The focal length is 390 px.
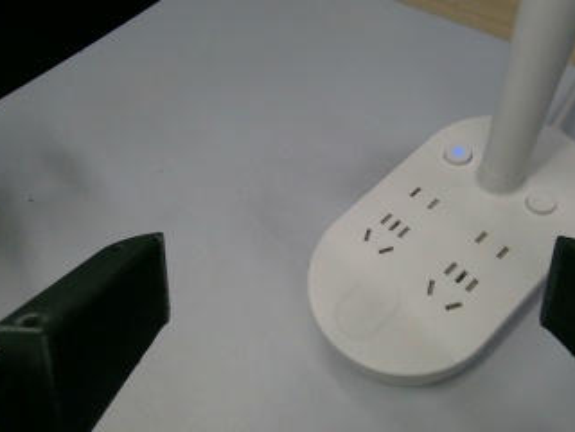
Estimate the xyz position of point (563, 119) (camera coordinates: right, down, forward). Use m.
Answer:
(0.177, -0.062, 0.237)

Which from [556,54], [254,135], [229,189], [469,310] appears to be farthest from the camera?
[254,135]

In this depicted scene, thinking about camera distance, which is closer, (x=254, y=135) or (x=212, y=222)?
(x=212, y=222)

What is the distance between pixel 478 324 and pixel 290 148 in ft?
0.615

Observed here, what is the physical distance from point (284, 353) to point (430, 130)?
183mm

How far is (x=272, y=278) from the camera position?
9.84 inches

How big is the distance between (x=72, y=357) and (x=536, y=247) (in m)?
0.199

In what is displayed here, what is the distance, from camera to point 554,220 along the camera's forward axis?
18.9 centimetres

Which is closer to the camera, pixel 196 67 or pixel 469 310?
pixel 469 310

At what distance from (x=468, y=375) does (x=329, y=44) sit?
29.9 centimetres

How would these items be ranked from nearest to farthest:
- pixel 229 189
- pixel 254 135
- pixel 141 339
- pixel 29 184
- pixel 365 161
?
pixel 141 339
pixel 365 161
pixel 229 189
pixel 254 135
pixel 29 184

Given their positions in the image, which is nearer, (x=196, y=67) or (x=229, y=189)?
(x=229, y=189)

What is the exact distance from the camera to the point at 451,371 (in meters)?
0.175

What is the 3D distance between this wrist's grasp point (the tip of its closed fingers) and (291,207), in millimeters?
164

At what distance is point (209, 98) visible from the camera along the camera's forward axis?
0.366m

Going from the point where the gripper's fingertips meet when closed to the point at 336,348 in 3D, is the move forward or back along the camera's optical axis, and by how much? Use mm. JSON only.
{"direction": "forward", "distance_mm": 76}

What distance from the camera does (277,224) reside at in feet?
0.887

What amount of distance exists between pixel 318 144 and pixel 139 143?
16.8 centimetres

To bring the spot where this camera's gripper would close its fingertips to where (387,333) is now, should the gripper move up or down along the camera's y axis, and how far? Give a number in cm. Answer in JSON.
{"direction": "down", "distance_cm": 5.0}

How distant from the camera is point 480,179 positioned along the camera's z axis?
207 millimetres

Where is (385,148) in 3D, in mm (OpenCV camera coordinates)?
(71, -49, 279)

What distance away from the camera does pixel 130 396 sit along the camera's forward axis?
235 millimetres

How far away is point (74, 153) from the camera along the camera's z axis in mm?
375

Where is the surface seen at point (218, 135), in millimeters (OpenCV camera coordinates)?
(-58, -68, 335)

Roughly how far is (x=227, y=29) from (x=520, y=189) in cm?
34.3

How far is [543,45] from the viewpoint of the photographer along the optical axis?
13.3 centimetres

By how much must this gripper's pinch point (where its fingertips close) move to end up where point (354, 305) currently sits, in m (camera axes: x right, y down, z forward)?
(0.018, 0.038, 0.083)
